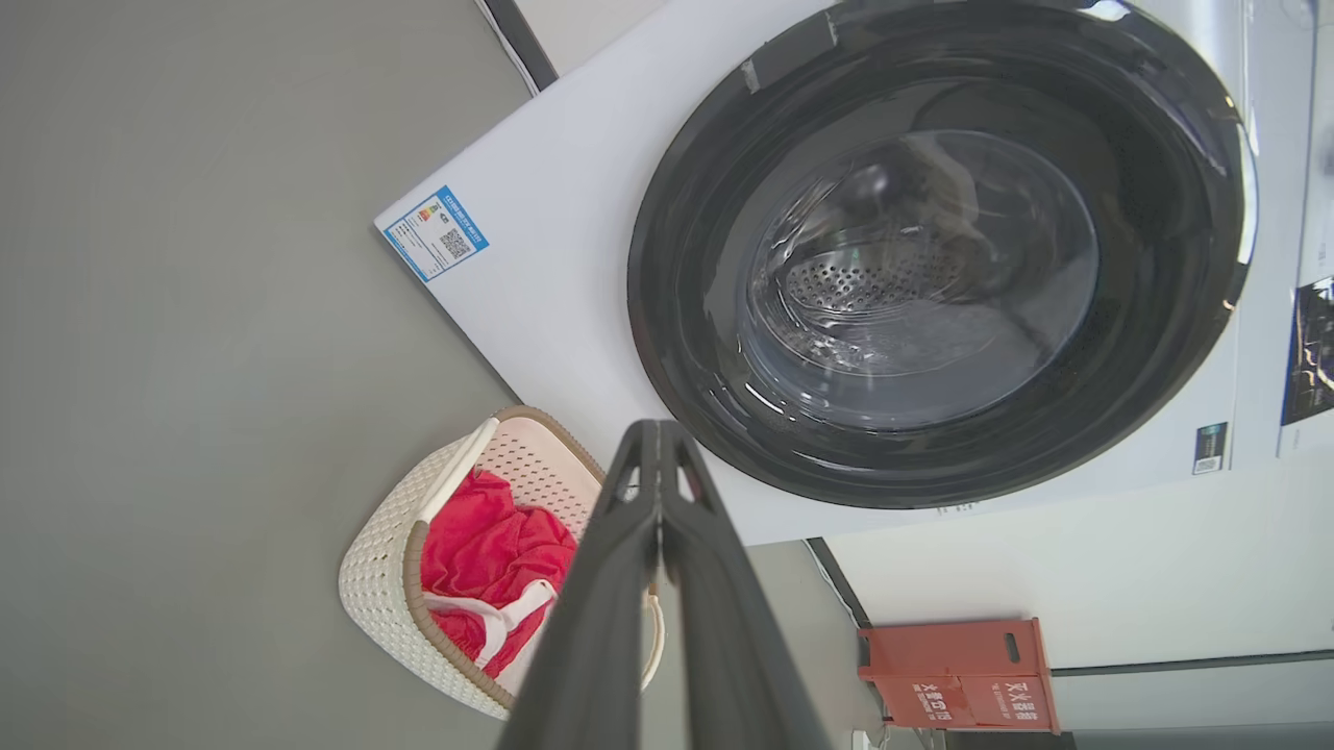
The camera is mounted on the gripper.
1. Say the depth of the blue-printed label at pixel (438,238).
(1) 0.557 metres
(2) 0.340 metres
1
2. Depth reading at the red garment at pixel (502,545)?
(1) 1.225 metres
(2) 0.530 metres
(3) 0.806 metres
2
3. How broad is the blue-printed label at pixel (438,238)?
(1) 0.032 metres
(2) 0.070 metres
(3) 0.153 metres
2
